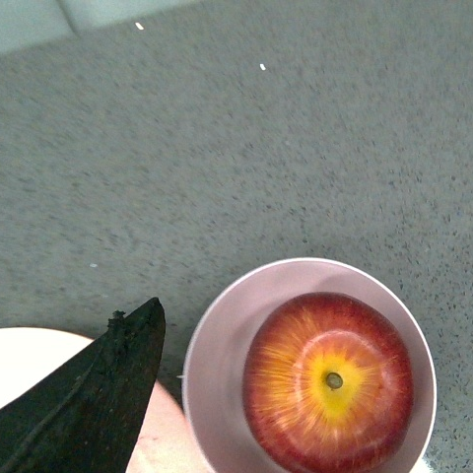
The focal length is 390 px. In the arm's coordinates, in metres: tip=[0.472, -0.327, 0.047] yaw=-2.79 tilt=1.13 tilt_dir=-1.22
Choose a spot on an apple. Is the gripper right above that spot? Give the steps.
Apple: at (328, 393)
Where the gripper would land: (311, 385)
Error right in the picture ~ 0.007 m
Error up in the picture ~ -0.002 m
Picture right, in the arm's axes = (cos(yaw), sin(yaw)) = (cos(-2.79), sin(-2.79)) = (-0.939, -0.344)
Picture up, in the arm's axes = (-sin(yaw), cos(yaw)) = (0.344, -0.939)
Move = error right * picture right + error up * picture up = 0.007 * (-0.939, -0.344) + (-0.002) * (0.344, -0.939) = (-0.007, -0.001) m
New position = tip + move = (0.472, -0.327) + (-0.007, -0.001) = (0.465, -0.328) m
Distance to move = sqrt((-0.007)**2 + (-0.001)**2) = 0.007 m
Lined up (within 0.02 m)? 0.007 < 0.02, so yes
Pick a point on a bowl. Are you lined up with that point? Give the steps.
Bowl: at (234, 317)
Where the gripper would land: (311, 385)
Error right in the picture ~ -0.038 m
Error up in the picture ~ 0.044 m
Picture right, in the arm's axes = (cos(yaw), sin(yaw)) = (cos(-2.79), sin(-2.79)) = (-0.939, -0.344)
Picture up, in the arm's axes = (-sin(yaw), cos(yaw)) = (0.344, -0.939)
Move = error right * picture right + error up * picture up = -0.038 * (-0.939, -0.344) + 0.044 * (0.344, -0.939) = (0.051, -0.028) m
New position = tip + move = (0.472, -0.327) + (0.051, -0.028) = (0.523, -0.355) m
Distance to move = sqrt(0.051**2 + (-0.028)**2) = 0.058 m
Lined up (within 0.02 m)? 0.058 >= 0.02, so no
